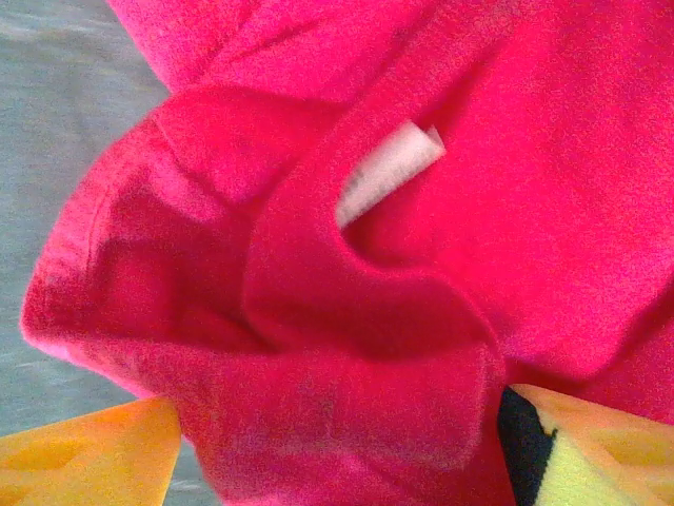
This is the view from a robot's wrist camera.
Q1. Estimate depth: the small white tag @ (384,174). Report lengths in centimetres.
A1. 9.5 centimeters

Q2. camera to the spot at pixel (262,237) distance pls
Report lengths in centimetres.
A2. 9.8 centimeters

Q3. Let me know the depth of the spot at pixel (612,104). Report lengths in centimetres.
A3. 10.0 centimeters

